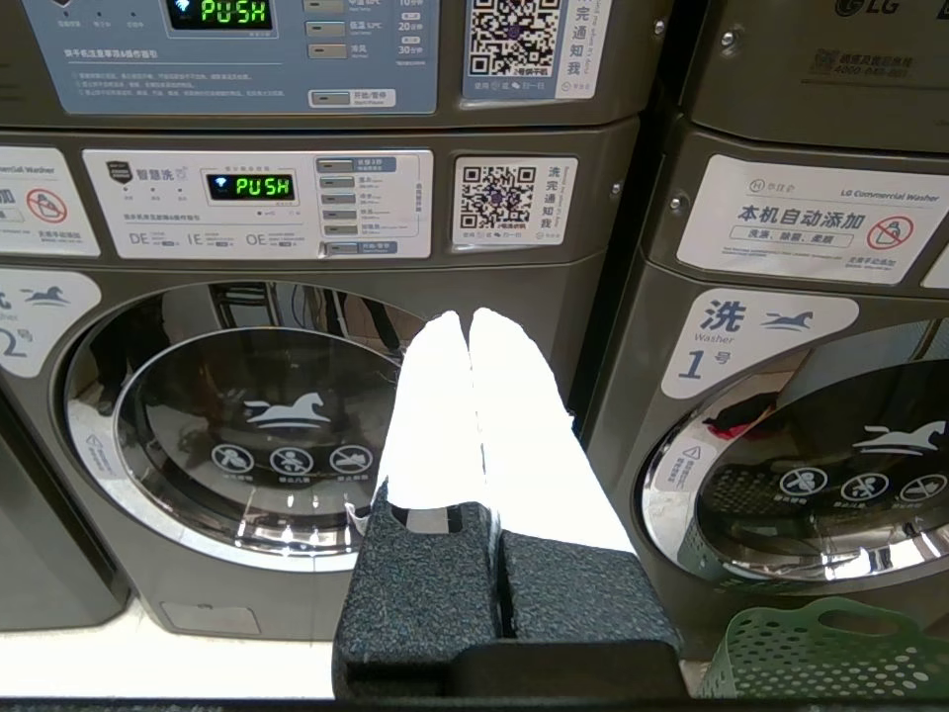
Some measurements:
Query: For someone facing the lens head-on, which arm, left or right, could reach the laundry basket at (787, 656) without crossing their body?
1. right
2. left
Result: 2
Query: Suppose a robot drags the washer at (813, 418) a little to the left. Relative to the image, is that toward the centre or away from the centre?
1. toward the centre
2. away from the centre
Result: 1
